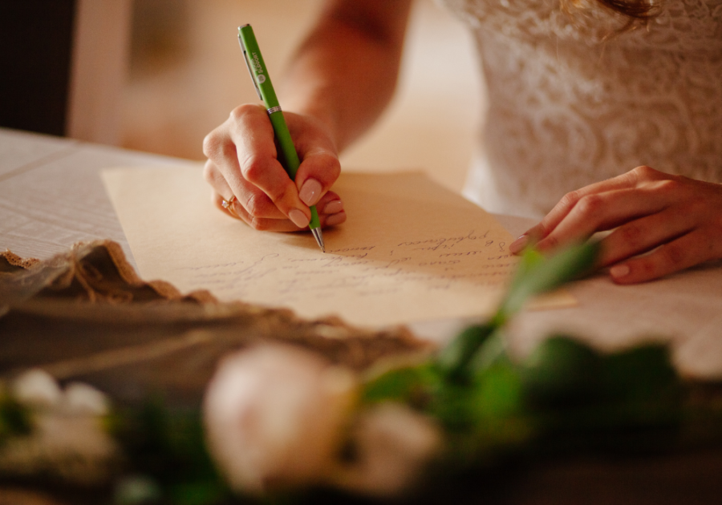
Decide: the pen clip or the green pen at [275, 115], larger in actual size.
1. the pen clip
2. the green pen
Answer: 2. the green pen
